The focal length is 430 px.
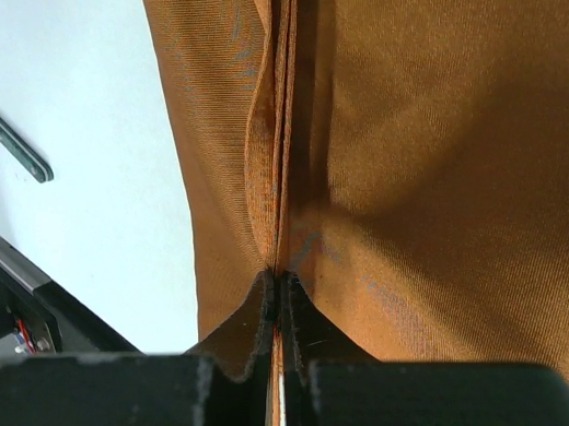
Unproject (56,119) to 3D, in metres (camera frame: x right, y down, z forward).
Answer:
(-0.141, -0.058, 0.264)

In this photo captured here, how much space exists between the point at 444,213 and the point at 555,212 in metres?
0.03

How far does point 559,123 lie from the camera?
9.9 cm

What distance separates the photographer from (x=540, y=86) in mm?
99

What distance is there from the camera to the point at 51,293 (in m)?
0.41

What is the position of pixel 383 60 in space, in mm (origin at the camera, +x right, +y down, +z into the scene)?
(27, -42, 120)

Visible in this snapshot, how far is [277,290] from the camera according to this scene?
0.12m

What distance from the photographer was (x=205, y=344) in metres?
0.08

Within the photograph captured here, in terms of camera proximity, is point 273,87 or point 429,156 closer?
point 429,156

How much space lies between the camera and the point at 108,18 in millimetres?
195

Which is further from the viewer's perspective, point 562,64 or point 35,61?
point 35,61

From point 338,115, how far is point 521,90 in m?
0.05

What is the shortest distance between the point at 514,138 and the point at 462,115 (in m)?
0.01

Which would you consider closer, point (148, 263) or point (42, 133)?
point (148, 263)

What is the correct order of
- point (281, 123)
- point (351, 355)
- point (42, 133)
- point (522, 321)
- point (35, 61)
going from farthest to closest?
point (42, 133)
point (35, 61)
point (281, 123)
point (522, 321)
point (351, 355)

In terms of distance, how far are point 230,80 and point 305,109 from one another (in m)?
0.03

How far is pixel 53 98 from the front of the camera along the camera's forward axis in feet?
0.84

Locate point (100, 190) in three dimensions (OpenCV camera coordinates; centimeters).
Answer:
(-11.3, -1.4, 26.1)

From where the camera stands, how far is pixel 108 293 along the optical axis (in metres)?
0.31

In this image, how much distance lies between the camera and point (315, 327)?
0.09 m

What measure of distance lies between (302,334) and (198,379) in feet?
0.19

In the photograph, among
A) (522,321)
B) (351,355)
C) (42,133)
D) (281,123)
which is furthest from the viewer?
(42,133)
